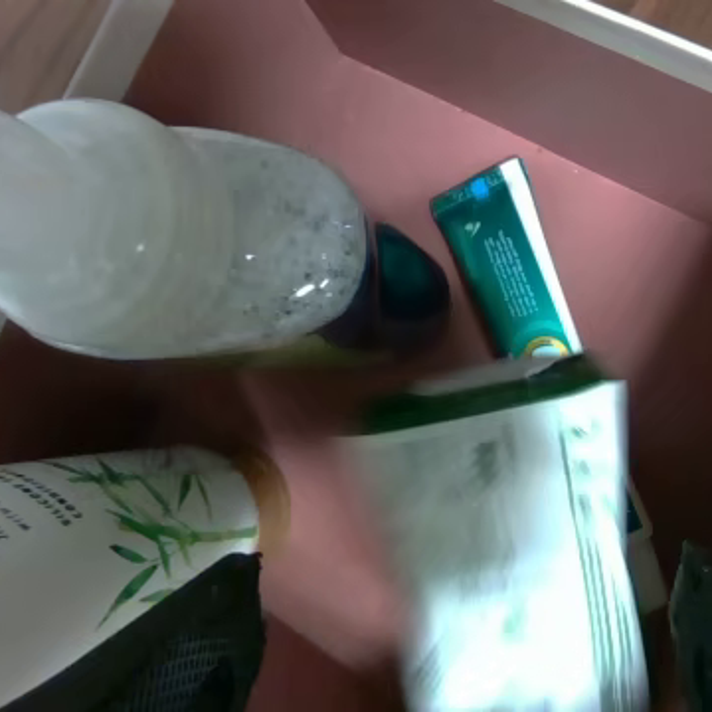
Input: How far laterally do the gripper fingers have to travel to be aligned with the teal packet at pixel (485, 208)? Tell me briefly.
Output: Something like 11 millimeters right.
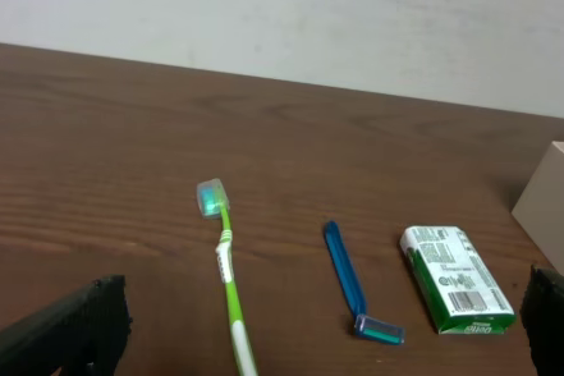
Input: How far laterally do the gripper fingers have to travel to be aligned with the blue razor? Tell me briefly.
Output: Something like 38 millimeters right.
